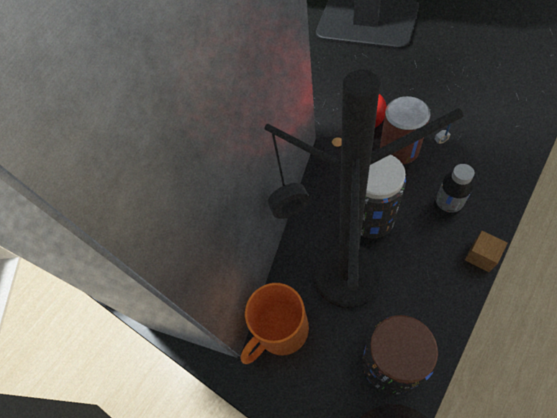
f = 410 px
[INFO] point 479,139 or the jar at 383,196 nearer camera: the jar at 383,196
[INFO] point 298,88 or point 162,34 nearer camera: point 162,34
[INFO] point 391,198 or point 466,242 nearer camera: point 391,198
[INFO] depth to the cube at 486,251: 0.626 m
[INFO] viewer distance to the mug at 275,321: 0.650 m
[INFO] point 268,236 depth value: 0.636 m
